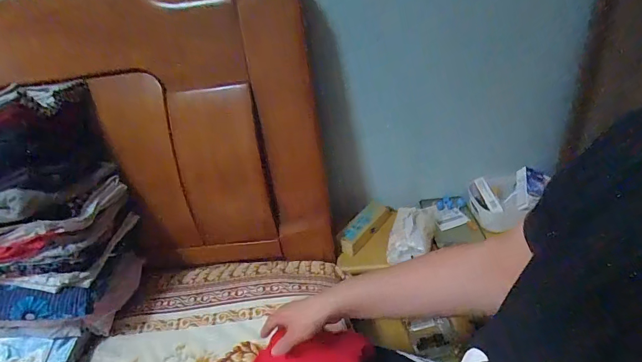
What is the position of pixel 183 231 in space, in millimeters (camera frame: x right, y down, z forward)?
(-310, 113, 814)

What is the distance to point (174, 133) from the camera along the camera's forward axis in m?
0.720

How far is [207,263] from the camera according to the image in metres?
0.852

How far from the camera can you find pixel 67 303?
59.4cm

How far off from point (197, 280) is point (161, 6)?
57.0 centimetres

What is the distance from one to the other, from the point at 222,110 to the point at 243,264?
35.4 centimetres

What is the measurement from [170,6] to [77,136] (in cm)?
30.4

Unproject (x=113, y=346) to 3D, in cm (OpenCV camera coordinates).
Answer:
(-39.6, 31.4, 68.7)

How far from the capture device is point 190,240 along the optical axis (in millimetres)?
824

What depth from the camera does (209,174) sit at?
0.772m

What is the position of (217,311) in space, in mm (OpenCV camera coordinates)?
(-204, 258, 713)

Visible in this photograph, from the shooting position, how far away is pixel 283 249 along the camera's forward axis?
867 millimetres

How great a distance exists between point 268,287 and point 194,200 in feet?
0.821

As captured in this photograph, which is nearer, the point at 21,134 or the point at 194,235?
the point at 21,134

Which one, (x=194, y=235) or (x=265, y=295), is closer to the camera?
(x=265, y=295)

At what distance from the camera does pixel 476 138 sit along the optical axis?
84.5 cm

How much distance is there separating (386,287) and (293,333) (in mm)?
138

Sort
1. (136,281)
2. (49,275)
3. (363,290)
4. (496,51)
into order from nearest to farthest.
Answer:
(363,290) < (49,275) < (496,51) < (136,281)

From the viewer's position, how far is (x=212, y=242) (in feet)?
2.736

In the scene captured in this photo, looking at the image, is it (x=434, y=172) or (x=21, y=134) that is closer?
(x=21, y=134)

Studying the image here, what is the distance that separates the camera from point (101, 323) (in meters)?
0.682

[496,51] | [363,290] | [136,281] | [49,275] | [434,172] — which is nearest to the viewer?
[363,290]

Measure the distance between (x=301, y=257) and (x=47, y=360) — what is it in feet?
1.690
